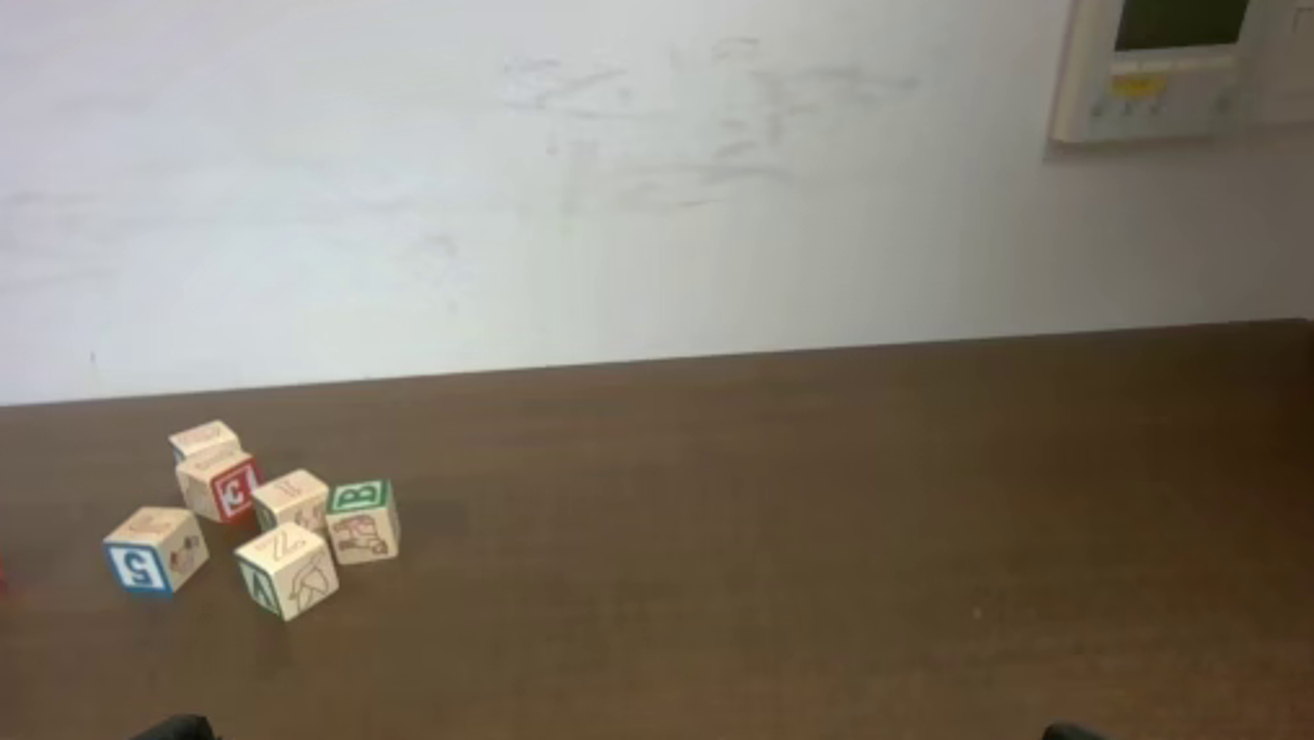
From this photo, how wide is the numbered block @ (285, 565) (m)? A rough figure will do.
Answer:
around 0.04m
In this picture, how far from the camera is the numbered block @ (285, 565) (m)? A rough figure will do.
Answer:
around 0.38m
